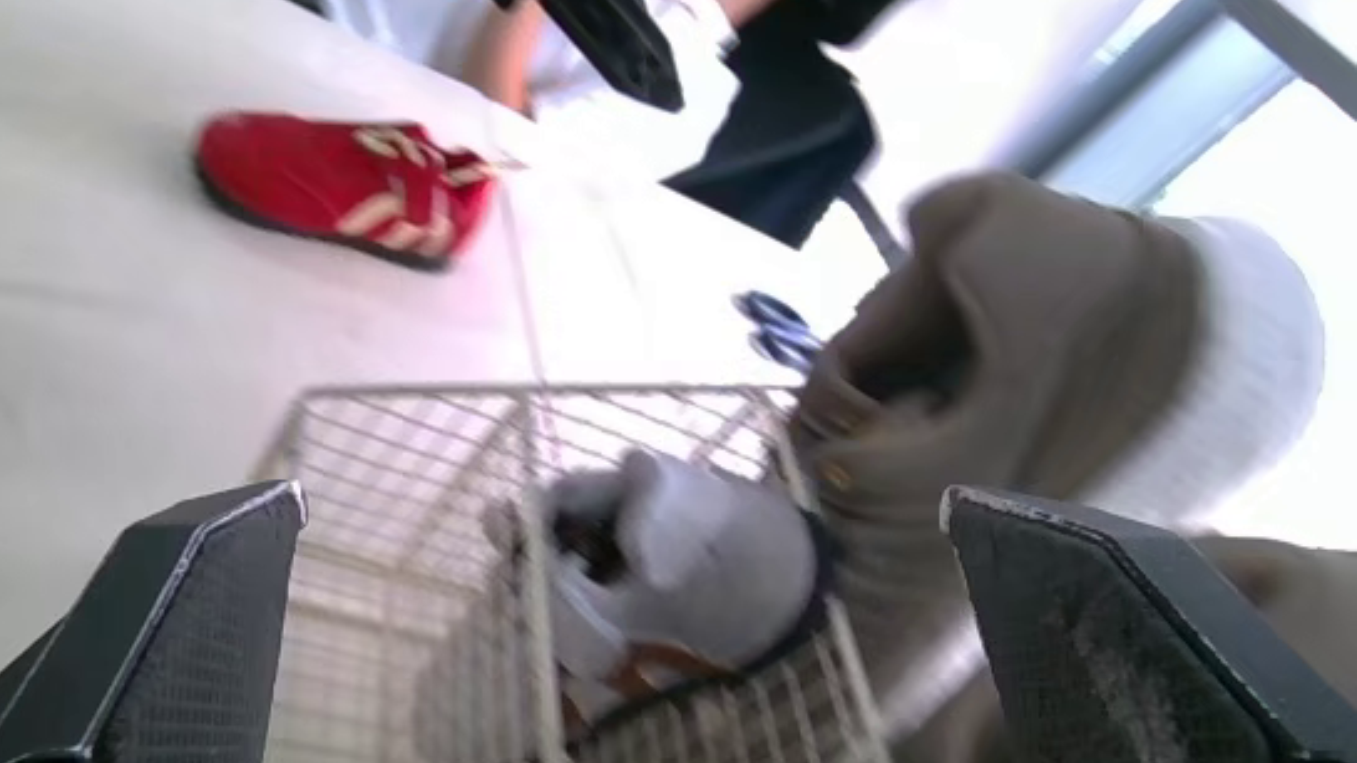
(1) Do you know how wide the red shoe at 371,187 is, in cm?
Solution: My estimate is 6.3 centimeters.
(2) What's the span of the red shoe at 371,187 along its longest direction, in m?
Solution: 0.152 meters end to end.
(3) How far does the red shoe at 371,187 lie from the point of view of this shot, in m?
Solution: The red shoe at 371,187 sits about 0.513 meters away.
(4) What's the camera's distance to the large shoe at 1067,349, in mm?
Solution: Somewhere near 240 millimeters.
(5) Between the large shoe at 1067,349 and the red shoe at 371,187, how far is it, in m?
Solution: Roughly 0.376 meters in a straight line.
